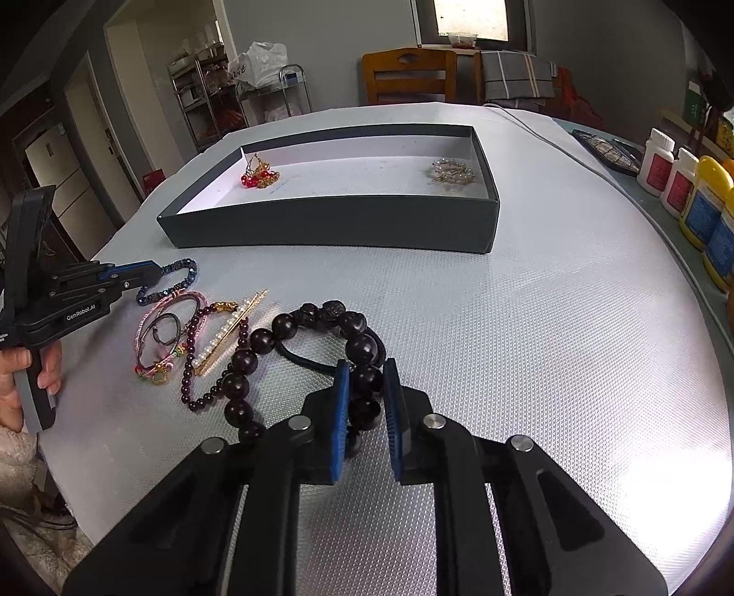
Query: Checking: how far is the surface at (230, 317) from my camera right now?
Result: 156 mm.
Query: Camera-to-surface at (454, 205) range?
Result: 149 mm.
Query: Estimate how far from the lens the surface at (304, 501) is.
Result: 95 mm.
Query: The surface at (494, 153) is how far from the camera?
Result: 281 mm.
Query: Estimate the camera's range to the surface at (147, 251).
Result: 261 mm.
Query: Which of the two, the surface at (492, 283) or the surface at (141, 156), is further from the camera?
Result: The surface at (141, 156).
